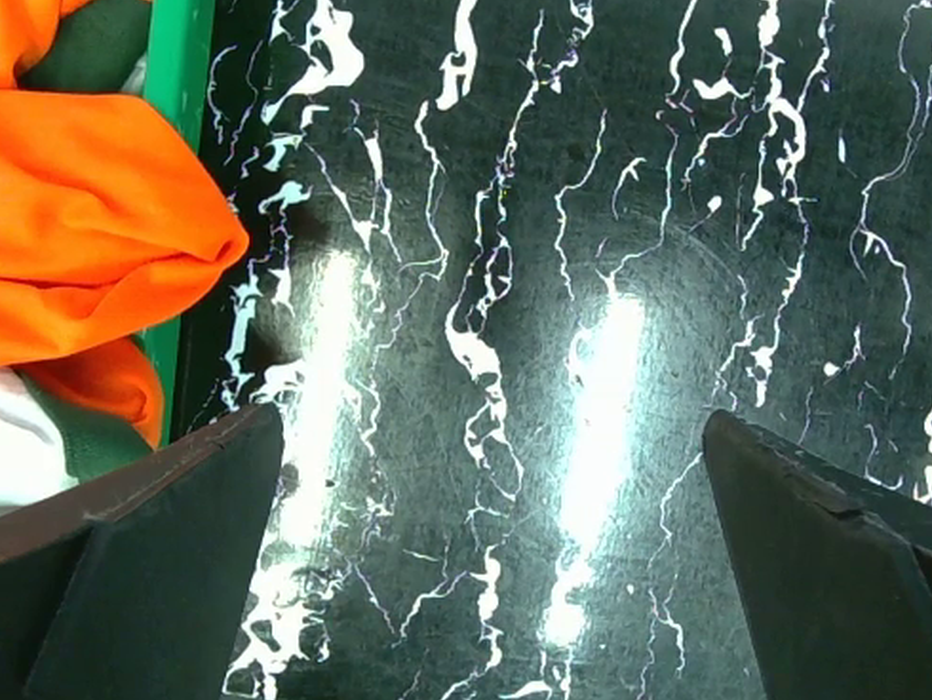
If the camera panned left, would the orange cloth at column 25, row 210's distance from the centre of the view grow? no
For someone standing behind the camera and looking the same way, is the orange cloth at column 25, row 210 to their left or right? left
